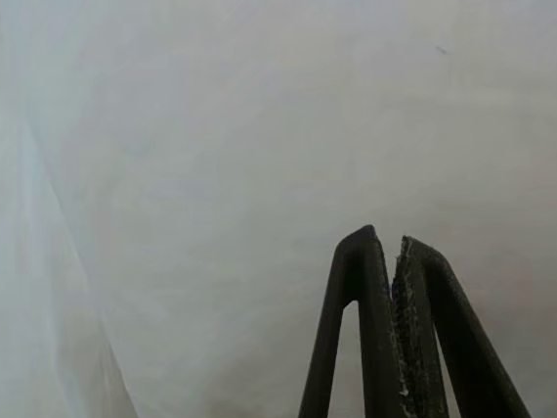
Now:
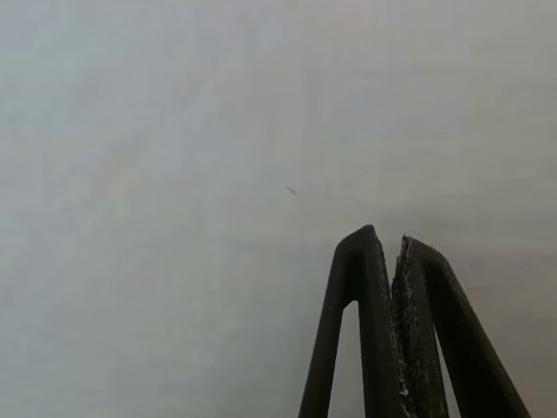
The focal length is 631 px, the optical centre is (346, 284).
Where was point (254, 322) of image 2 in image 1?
[387, 182]
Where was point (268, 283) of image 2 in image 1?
[404, 145]
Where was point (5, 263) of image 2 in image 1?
[150, 120]
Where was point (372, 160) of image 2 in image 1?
[514, 32]
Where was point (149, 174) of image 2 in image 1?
[300, 38]
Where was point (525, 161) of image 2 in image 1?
out of view
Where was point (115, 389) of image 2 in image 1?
[244, 243]
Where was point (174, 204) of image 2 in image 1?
[321, 66]
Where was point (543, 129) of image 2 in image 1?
out of view
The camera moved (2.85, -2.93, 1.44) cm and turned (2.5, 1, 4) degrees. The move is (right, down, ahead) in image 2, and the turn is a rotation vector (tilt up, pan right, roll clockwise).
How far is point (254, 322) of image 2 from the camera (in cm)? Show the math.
Same point in image 1: (387, 182)
Lens distortion: small
Without the rotation = (387, 182) rotated by (-2.5, -1, -4) degrees = (370, 208)
Parallax in x = 370 - 254 = 116 px
Pixels from centre = 370 - 346 = 24 px
Depth = (focal length × move right - pixels from centre × move ahead) / parallax = (631 × 2.85 - 24 × 1.44) / 116 = (1798.35 - 34.56) / 116 = 1763.79 / 116 = 15.2 cm
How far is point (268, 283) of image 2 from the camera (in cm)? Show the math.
Same point in image 1: (404, 145)
Lens distortion: small
Without the rotation = (404, 145) rotated by (-2.5, -1, -4) degrees = (384, 170)
Parallax in x = 384 - 268 = 116 px
Pixels from centre = 384 - 346 = 38 px
Depth = (focal length × move right - pixels from centre × move ahead) / parallax = (631 × 2.85 - 38 × 1.44) / 116 = (1798.35 - 54.72) / 116 = 1743.63 / 116 = 15.0 cm
